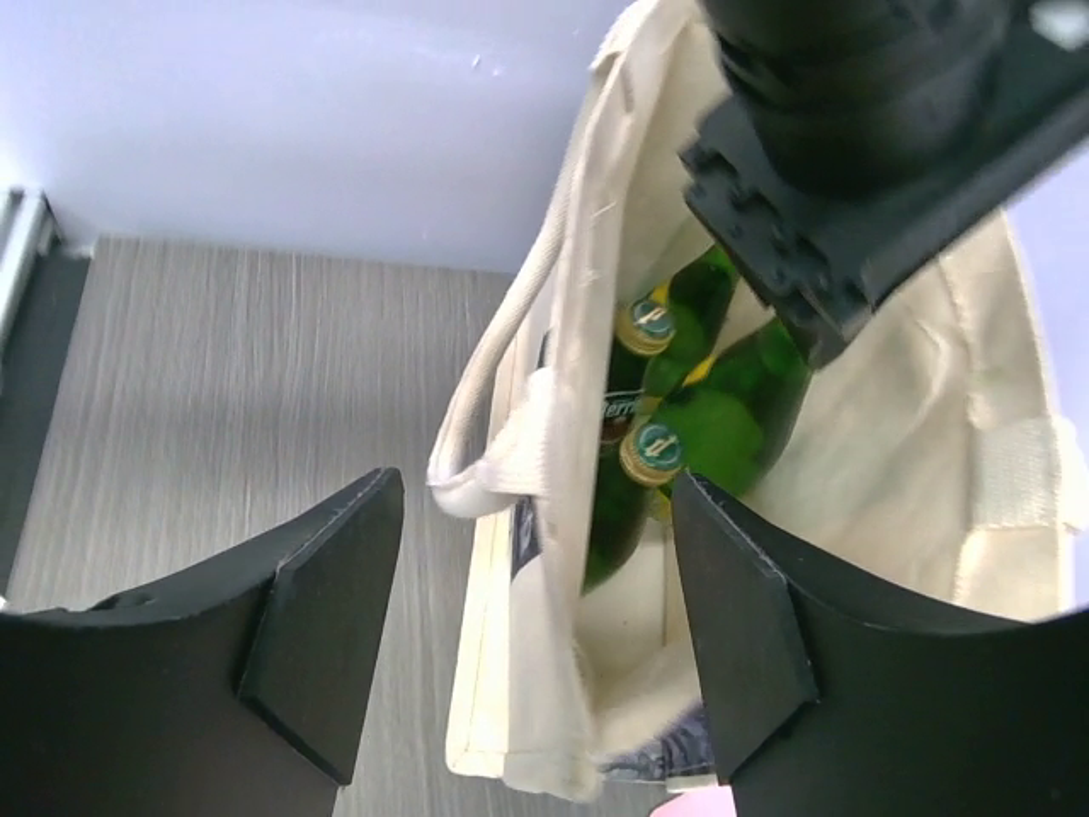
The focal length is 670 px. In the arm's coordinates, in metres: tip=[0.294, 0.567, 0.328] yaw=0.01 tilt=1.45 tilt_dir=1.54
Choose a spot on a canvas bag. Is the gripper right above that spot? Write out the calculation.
Canvas bag: at (931, 467)
Spot straight below the gripper: (389, 700)
Error right in the image ≈ 0.166 m
Error up in the image ≈ 0.049 m
Image right, in the arm's axes = (cos(yaw), sin(yaw)) = (cos(0.01), sin(0.01)) = (1.000, 0.010)
Image up, in the arm's axes = (-sin(yaw), cos(yaw)) = (-0.010, 1.000)
Move = error right · image right + error up · image up = 0.166 · (1.000, 0.010) + 0.049 · (-0.010, 1.000) = (0.166, 0.051) m
Target = tip + move = (0.294, 0.567) + (0.166, 0.051) = (0.460, 0.618) m
Distance to move = √(0.166² + 0.051²) = 0.174 m
Lined up (within 0.02 m)? 0.174 ≥ 0.02, so no
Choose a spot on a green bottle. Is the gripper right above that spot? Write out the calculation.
Green bottle: at (649, 458)
Spot straight below the gripper: (389, 700)
Error right in the image ≈ 0.086 m
Error up in the image ≈ 0.078 m
Image right, in the arm's axes = (cos(yaw), sin(yaw)) = (cos(0.01), sin(0.01)) = (1.000, 0.010)
Image up, in the arm's axes = (-sin(yaw), cos(yaw)) = (-0.010, 1.000)
Move = error right · image right + error up · image up = 0.086 · (1.000, 0.010) + 0.078 · (-0.010, 1.000) = (0.085, 0.079) m
Target = tip + move = (0.294, 0.567) + (0.085, 0.079) = (0.379, 0.646) m
Distance to move = √(0.085² + 0.079²) = 0.116 m
Lined up (within 0.02 m)? 0.116 ≥ 0.02, so no
